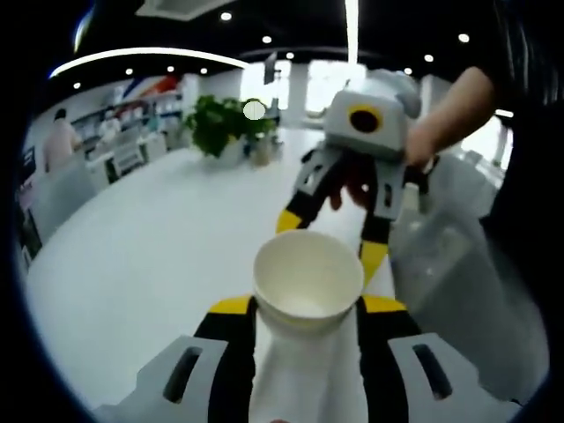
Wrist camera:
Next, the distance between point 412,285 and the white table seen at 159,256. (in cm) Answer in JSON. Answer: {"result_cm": 46.0}
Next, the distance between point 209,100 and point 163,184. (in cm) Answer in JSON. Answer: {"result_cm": 38.2}
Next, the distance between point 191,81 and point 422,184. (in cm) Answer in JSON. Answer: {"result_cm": 649.4}
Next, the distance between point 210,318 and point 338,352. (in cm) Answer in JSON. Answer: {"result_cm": 18.3}
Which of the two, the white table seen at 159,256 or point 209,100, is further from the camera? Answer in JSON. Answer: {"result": "point 209,100"}
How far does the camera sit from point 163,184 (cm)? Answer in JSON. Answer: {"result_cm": 55.9}
